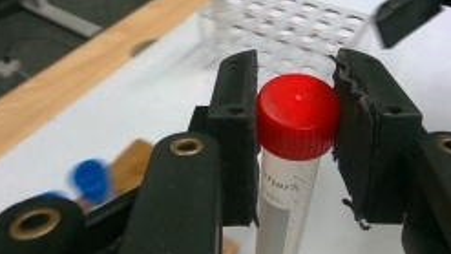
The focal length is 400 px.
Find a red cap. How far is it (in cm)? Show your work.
Pixel: (298, 103)
Endpoints: (298, 75), (298, 159)
Size in the image = 159 − 75 = 84 px
True size ≈ 2.1 cm
Distance from the camera = focal length × true size ÷ size in the image = 400 × 2.1 ÷ 84 = 10.0 cm
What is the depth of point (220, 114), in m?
0.077
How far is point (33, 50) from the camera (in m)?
1.520
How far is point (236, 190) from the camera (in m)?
0.079
